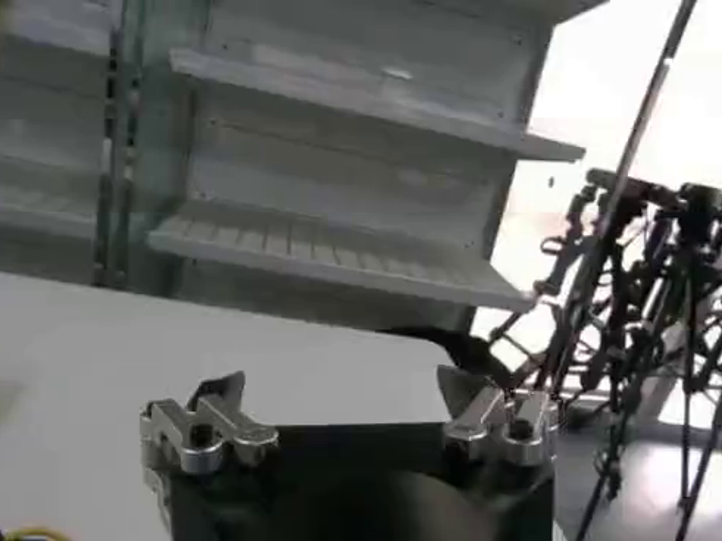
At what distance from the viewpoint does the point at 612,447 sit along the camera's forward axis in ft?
4.792

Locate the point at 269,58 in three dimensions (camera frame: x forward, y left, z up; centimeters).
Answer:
(129.8, 24.6, 56.7)

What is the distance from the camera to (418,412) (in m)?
0.499

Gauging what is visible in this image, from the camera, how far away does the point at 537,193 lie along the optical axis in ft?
4.907

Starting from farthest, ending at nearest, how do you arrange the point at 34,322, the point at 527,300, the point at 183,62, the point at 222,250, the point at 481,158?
the point at 481,158, the point at 527,300, the point at 222,250, the point at 183,62, the point at 34,322

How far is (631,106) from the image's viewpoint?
1.504 metres

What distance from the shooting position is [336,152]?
1.376 m

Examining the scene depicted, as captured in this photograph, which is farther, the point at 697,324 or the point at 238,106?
the point at 697,324

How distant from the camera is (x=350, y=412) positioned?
0.468 metres

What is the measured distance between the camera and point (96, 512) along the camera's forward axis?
293mm

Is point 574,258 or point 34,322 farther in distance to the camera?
point 574,258

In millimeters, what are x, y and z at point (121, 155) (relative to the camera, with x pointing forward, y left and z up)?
(856, 433, 208)

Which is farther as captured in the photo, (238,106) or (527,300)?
(238,106)

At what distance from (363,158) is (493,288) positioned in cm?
51.5

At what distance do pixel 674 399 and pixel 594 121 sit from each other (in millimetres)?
1368

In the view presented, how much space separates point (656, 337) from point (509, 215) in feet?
1.776

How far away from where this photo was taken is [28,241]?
1.288 meters

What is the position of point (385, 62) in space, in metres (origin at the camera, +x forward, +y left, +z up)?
(1.353, -0.066, 0.571)

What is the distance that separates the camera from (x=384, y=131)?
1.377m

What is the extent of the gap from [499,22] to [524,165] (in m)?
0.395

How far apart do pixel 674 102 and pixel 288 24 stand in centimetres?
120.6

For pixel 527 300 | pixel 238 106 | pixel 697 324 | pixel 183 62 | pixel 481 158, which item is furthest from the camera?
pixel 697 324

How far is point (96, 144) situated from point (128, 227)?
1.759 ft
